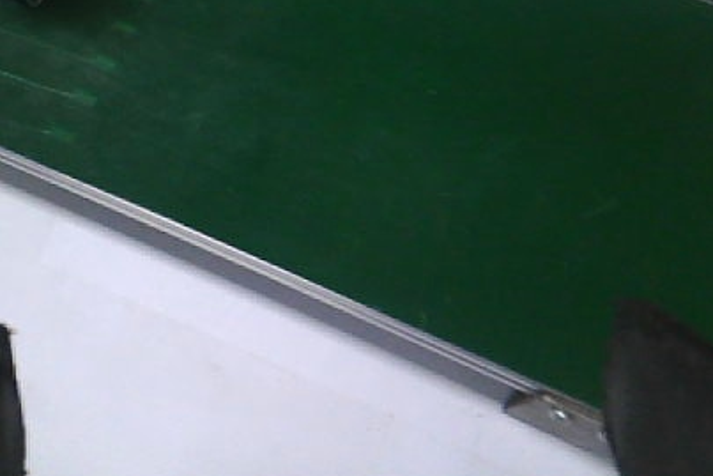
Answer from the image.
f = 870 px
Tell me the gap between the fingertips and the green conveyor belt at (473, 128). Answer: 18.8cm.
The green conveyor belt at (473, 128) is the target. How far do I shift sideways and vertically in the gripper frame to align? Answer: 5.3cm to the right / 2.8cm down.
